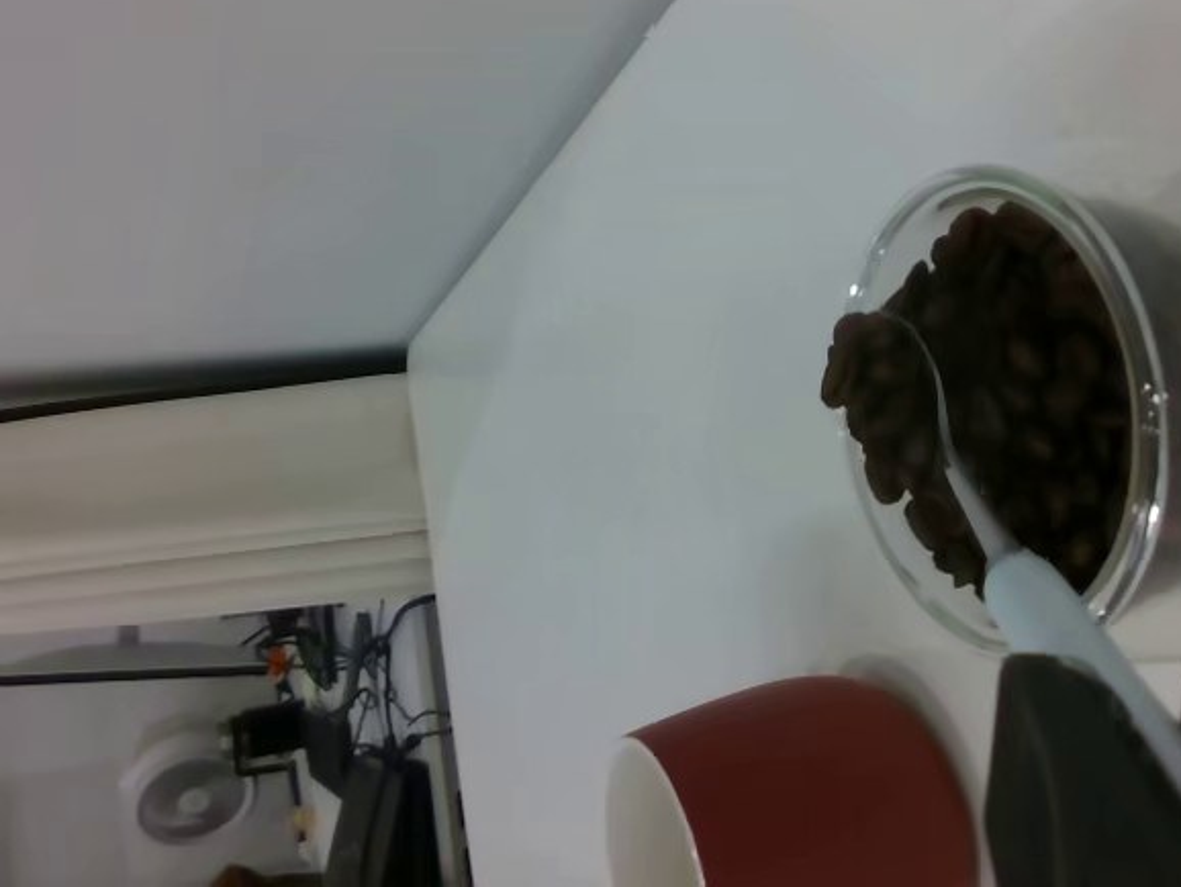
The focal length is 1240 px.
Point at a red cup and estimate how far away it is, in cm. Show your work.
Location: (814, 783)
Endpoints: (609, 781), (957, 781)
Apparent span = 957 − 609 = 348 px
True span ≈ 10.5 cm
Depth = focal length × true span / apparent span = 1240 × 10.5 / 348 = 37.4 cm
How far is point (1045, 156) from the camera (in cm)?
31.0
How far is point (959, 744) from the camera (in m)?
0.363
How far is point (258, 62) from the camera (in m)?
0.511
